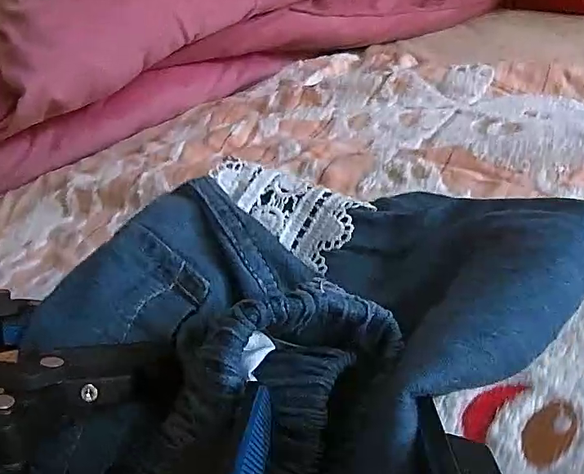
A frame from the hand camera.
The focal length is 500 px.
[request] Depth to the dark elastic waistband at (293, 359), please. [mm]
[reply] 125
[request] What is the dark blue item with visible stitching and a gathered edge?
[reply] A denim garment
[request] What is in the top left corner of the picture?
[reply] It is a pink piece of bedding with soft folds.
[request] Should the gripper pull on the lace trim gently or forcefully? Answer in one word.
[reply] Gently
